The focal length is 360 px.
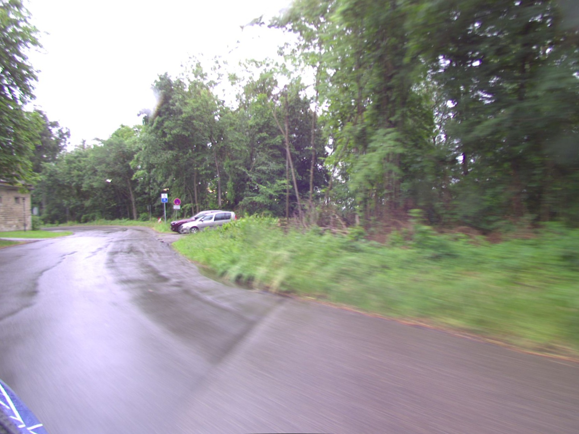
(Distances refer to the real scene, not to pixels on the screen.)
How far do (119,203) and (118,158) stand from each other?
7714 millimetres

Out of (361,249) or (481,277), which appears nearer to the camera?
(481,277)

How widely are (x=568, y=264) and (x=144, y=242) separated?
22.0 m

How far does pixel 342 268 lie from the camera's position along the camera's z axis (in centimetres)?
733

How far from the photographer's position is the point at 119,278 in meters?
9.87

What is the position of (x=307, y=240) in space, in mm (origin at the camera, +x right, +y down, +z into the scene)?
(523, 672, 10602)

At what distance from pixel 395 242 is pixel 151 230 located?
33.8 meters

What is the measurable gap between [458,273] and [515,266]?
1.02 meters

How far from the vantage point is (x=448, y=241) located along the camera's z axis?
7764 millimetres

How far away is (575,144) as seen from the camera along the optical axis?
8.88 meters

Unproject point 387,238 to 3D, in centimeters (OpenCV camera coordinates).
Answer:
(344, 72, 1265)

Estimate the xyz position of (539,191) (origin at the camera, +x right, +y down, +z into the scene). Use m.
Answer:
(7.40, -0.73, 10.64)

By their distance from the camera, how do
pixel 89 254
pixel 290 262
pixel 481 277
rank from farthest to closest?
pixel 89 254
pixel 290 262
pixel 481 277

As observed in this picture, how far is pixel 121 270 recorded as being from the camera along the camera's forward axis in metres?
11.3

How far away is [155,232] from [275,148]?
15167mm

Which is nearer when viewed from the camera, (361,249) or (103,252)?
(361,249)

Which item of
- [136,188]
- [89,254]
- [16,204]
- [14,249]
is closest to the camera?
[89,254]

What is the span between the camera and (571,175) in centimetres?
879

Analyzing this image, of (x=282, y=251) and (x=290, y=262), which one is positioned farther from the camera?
(x=282, y=251)

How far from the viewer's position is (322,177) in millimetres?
46738

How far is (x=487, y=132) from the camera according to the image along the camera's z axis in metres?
9.57

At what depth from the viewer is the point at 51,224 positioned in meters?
70.6

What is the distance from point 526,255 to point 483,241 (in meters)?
3.23
